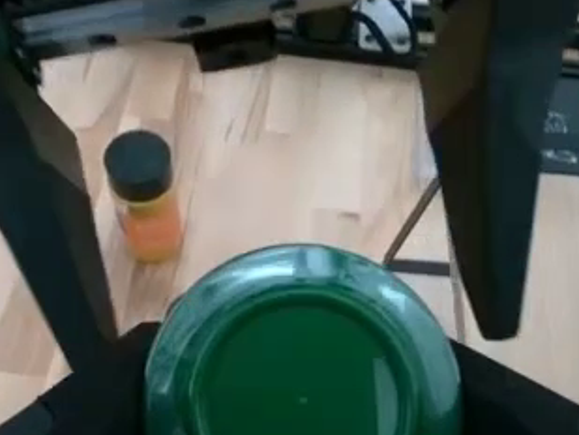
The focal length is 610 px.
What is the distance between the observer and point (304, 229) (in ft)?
1.677

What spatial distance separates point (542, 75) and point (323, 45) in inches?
20.06

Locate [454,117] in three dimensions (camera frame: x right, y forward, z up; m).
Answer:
(0.035, 0.138, 0.022)

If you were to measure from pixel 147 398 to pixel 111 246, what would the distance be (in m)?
0.423

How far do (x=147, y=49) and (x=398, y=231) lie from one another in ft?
0.996

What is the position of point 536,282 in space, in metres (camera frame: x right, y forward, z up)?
(0.131, 0.336, -0.035)

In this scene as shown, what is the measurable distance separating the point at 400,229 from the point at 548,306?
0.198 meters

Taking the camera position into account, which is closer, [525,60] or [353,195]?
[525,60]

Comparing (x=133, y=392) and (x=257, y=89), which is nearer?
(x=133, y=392)

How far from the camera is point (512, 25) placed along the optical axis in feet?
0.387

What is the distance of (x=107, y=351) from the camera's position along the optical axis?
3.49 inches

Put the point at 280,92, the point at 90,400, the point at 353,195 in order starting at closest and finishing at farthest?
the point at 90,400, the point at 353,195, the point at 280,92

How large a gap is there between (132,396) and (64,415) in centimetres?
1.1

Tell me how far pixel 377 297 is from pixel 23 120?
0.073 meters

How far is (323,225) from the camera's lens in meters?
0.515

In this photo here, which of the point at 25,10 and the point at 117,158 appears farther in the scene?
the point at 117,158

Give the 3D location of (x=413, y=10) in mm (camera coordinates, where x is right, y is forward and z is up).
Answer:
(121, 631, 206)

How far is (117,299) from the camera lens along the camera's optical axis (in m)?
0.462

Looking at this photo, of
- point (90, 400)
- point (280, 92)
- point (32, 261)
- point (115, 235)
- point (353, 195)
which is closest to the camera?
point (90, 400)

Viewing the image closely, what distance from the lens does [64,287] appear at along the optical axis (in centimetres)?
11.4

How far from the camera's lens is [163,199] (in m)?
0.417

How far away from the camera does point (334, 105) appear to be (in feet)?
1.917

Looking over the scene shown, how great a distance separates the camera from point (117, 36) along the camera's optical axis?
0.129 meters
